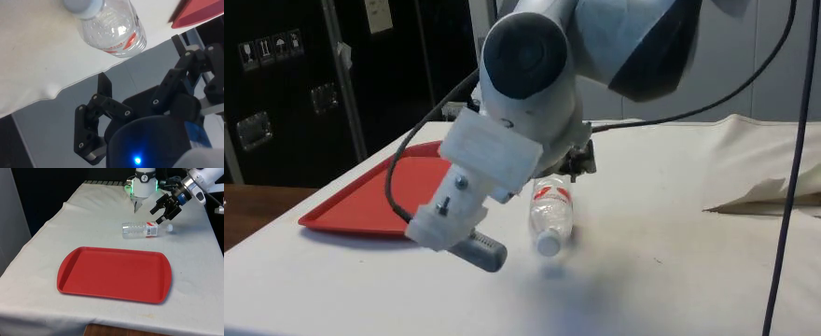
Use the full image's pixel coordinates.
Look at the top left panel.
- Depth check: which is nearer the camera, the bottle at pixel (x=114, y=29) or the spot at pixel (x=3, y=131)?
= bottle at pixel (x=114, y=29)
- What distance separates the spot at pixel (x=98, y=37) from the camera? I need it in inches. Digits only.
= 8.6
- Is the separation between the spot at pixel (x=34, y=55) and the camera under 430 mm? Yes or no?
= Yes.
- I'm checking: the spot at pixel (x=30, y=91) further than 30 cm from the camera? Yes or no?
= Yes.
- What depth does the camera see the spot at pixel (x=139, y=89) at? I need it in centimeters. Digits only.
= 139.6
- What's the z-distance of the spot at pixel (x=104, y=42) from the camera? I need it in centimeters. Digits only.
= 22.9
